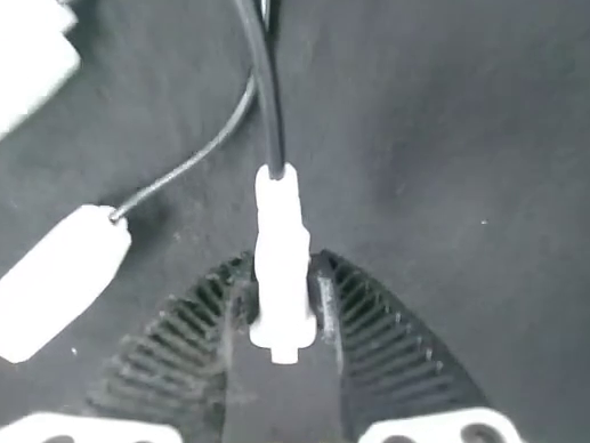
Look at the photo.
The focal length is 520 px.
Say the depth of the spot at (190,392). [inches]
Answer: 3.4 inches
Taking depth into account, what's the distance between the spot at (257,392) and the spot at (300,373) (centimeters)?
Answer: 1.9 centimeters
